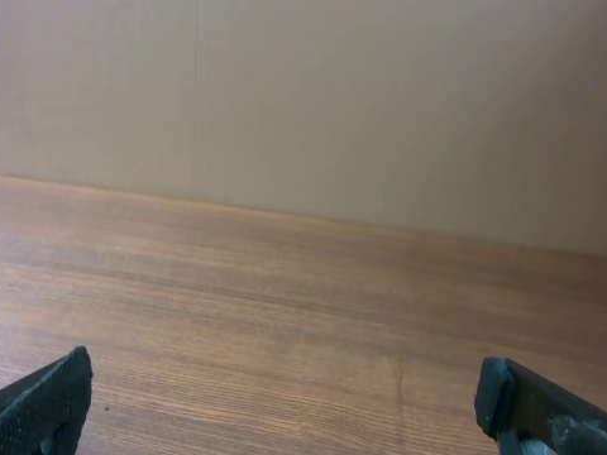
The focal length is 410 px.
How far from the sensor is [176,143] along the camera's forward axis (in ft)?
2.016

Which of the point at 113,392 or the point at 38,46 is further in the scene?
the point at 38,46

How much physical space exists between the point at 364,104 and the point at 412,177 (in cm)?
12.9

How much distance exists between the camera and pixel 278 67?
1.827 ft

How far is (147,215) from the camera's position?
0.582 metres

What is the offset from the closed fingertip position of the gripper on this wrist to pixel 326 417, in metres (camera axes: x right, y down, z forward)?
(0.021, 0.109, 0.215)

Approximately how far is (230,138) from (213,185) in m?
0.081

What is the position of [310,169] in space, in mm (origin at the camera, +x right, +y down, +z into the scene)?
(10, -86, 614)

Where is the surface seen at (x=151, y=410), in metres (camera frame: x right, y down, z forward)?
(-0.112, 0.134, 0.297)

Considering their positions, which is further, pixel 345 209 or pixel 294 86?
pixel 345 209

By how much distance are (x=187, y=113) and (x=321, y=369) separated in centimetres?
42.0

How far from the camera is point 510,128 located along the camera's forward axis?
56.5 centimetres

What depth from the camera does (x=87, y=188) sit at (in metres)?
0.642

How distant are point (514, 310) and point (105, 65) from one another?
2.048 ft

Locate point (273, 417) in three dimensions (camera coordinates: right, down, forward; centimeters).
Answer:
(-2.2, 14.2, 30.4)

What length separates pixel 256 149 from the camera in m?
0.608

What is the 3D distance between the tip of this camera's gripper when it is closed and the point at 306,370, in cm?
27.0

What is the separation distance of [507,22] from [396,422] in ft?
1.591

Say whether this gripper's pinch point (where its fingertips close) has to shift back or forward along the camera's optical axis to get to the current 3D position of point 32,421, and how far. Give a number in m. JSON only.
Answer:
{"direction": "back", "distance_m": 0.023}

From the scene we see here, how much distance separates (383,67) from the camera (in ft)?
1.791

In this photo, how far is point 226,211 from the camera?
24.63 inches

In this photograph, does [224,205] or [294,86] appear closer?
[294,86]

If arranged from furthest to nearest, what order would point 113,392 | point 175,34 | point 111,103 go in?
point 111,103 → point 175,34 → point 113,392

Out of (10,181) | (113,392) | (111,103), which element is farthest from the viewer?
(10,181)

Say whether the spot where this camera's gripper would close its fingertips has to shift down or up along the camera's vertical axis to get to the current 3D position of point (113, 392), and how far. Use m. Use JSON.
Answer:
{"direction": "down", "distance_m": 0.091}

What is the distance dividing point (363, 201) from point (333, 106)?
149 mm

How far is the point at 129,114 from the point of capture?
0.601 meters
